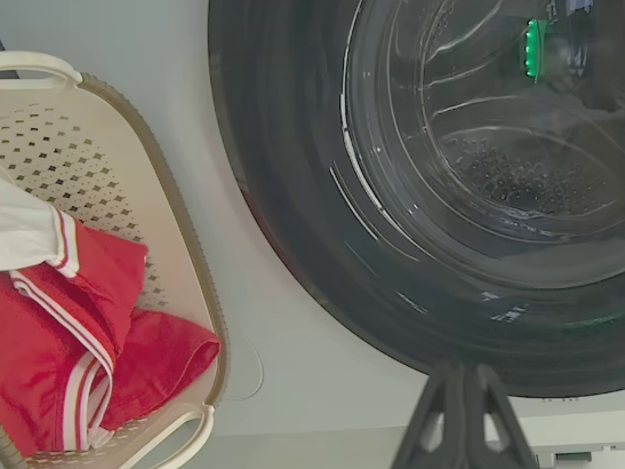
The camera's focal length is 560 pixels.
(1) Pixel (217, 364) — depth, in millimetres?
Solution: 510 millimetres
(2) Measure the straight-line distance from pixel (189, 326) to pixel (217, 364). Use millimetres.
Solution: 40 millimetres
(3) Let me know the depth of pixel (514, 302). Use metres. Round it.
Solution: 0.44 metres
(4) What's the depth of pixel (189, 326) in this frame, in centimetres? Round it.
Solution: 51 centimetres
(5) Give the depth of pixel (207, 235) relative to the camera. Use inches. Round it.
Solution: 22 inches
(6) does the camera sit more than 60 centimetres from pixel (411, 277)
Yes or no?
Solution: No
